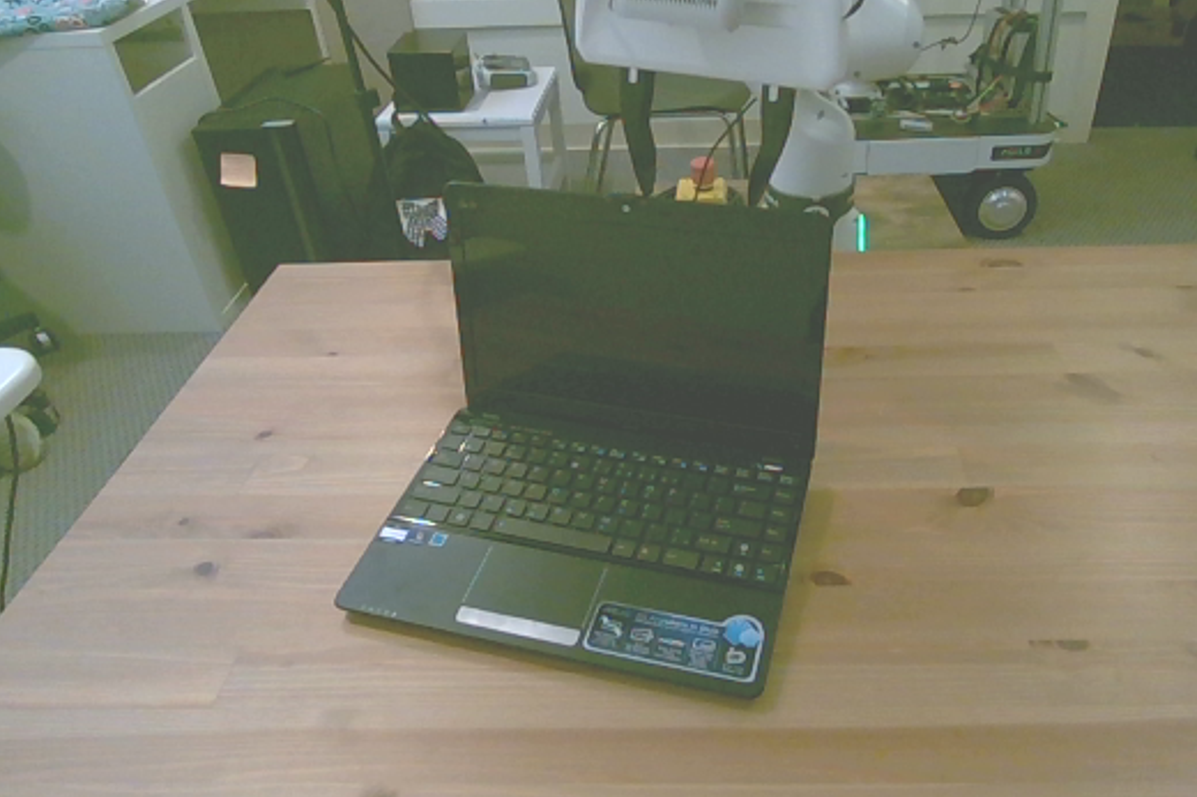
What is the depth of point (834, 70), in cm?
60.2
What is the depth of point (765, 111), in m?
0.637
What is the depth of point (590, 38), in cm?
65.7
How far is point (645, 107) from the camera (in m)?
0.670
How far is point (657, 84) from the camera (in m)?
0.676
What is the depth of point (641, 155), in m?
0.686
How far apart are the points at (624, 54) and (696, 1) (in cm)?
6.6
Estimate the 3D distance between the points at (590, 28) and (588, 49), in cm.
1.5
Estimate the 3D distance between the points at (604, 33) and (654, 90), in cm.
5.6
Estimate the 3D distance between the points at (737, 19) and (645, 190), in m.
0.150
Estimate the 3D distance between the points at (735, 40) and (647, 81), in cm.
7.7
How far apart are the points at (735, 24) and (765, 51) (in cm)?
2.8
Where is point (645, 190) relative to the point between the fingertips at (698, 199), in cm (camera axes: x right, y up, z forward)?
-4.1, 0.8, 0.3
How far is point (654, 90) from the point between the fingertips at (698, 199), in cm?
8.8
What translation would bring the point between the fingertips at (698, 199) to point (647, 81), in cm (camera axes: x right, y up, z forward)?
-3.8, 8.2, -3.3
